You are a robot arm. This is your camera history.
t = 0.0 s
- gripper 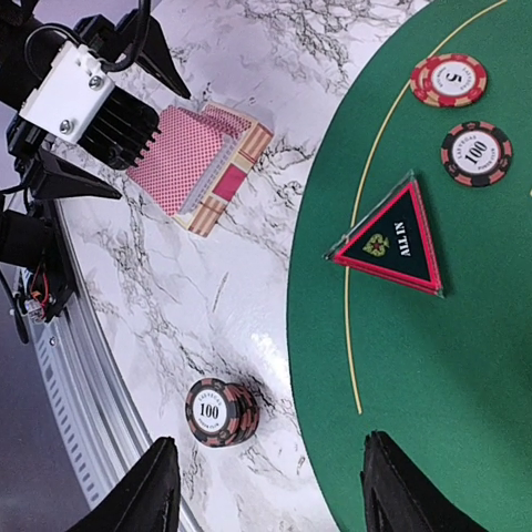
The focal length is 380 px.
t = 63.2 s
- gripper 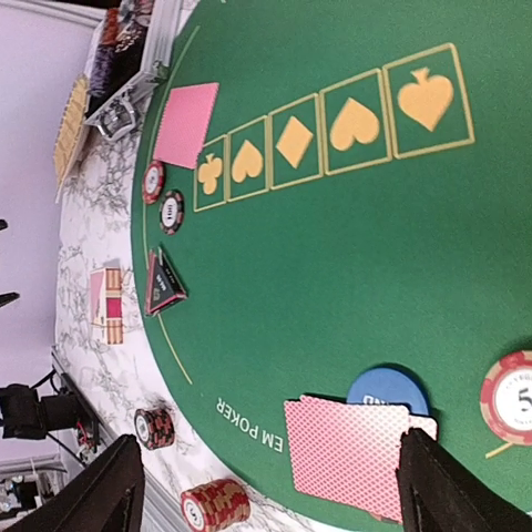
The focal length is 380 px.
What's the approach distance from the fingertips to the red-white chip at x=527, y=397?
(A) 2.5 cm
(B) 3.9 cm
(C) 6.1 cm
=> (A)
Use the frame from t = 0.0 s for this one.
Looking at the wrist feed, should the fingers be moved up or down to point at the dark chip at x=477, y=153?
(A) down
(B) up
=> (B)
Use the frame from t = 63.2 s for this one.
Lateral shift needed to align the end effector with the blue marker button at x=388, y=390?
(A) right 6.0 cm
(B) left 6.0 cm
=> (A)
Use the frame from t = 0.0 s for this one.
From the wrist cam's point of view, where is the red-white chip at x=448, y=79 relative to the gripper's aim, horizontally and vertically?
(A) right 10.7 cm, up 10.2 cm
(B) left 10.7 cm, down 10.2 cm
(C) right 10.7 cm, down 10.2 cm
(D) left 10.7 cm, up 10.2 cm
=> (A)
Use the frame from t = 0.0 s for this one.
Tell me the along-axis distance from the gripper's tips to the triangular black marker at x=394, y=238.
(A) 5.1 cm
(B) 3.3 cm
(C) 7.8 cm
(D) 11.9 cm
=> (D)
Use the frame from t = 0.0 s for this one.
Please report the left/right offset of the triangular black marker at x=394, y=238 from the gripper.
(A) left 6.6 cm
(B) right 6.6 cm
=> (B)
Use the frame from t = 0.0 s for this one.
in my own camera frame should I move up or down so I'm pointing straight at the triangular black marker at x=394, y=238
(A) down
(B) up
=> (B)
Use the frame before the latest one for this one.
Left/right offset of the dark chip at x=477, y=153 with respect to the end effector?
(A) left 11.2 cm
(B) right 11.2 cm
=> (B)
